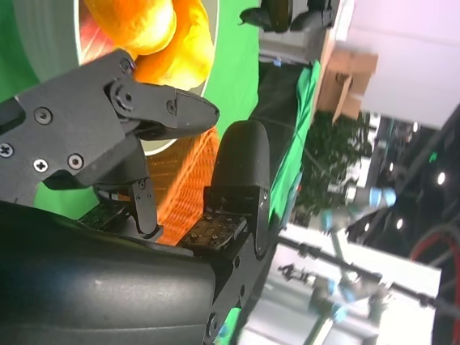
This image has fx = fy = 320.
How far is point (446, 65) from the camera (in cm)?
199.8
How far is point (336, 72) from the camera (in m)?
2.086
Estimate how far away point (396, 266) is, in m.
1.836
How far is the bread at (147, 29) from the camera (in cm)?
23.0
